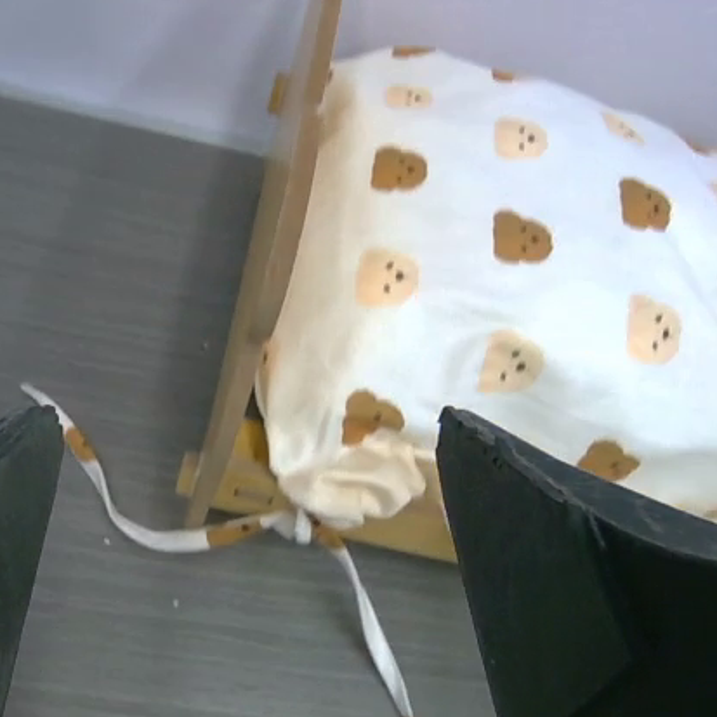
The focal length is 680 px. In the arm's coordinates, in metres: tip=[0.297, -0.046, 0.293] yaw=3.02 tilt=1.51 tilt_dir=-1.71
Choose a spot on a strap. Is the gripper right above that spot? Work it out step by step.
Strap: pixel (294, 526)
Going straight down, the gripper lands at: (153, 673)
Gap right in the picture ≈ 0.060 m
Gap up in the picture ≈ 0.053 m
Picture right, in the arm's axes = (cos(yaw), sin(yaw)) = (cos(3.02), sin(3.02)) = (-0.993, 0.121)
Picture up, in the arm's axes = (-sin(yaw), cos(yaw)) = (-0.121, -0.993)
Move = gap right × picture right + gap up × picture up = 0.060 × (-0.993, 0.121) + 0.053 × (-0.121, -0.993) = (-0.066, -0.045) m
Target = tip + move = (0.297, -0.046) + (-0.066, -0.045) = (0.231, -0.091) m
Length of the move = √((-0.066)² + (-0.045)²) = 0.080 m
Lined up (within 0.02 m)? 0.080 ≥ 0.02, so no
